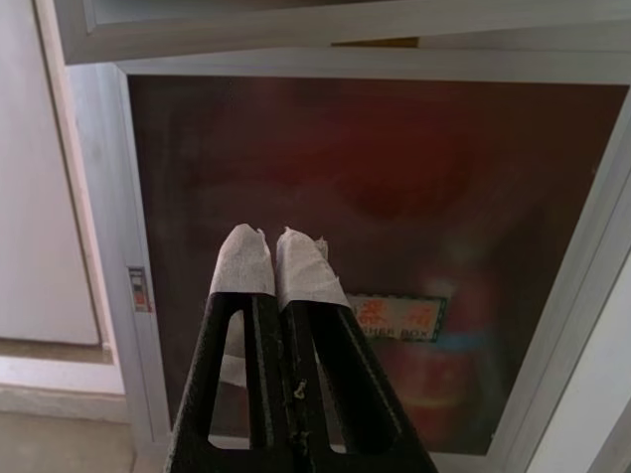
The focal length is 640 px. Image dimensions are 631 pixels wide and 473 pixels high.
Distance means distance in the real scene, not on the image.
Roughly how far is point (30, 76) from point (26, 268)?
40.1 centimetres

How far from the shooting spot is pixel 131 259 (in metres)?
0.90

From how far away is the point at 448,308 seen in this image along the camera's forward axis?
3.086 feet

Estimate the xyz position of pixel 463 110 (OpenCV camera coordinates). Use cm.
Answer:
(16.1, -14.0, 77.3)

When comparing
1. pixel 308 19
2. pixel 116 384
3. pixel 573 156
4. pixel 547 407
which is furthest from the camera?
pixel 116 384

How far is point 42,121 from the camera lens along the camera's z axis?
1016 mm

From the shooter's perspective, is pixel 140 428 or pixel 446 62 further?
pixel 140 428

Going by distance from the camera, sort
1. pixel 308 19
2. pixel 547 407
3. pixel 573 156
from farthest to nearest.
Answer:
pixel 547 407, pixel 573 156, pixel 308 19

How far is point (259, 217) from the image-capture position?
86.4 cm

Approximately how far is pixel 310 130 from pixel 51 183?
54.1 cm

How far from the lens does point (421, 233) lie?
87.0cm

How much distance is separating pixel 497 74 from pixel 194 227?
1.348 ft

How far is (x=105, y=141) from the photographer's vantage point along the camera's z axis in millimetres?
797

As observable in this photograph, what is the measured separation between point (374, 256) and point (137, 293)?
349 mm

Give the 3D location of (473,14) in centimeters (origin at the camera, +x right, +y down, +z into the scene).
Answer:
(14.3, -20.6, 64.6)

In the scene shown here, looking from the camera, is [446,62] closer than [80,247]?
Yes

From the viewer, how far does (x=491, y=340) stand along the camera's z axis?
973 millimetres

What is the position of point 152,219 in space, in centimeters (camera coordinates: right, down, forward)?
(-22.4, -2.4, 86.4)

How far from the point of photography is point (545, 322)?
93.9cm

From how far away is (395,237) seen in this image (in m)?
0.88

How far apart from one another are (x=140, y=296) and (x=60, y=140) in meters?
0.31

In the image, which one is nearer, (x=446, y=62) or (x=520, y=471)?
(x=446, y=62)

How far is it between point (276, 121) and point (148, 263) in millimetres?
287
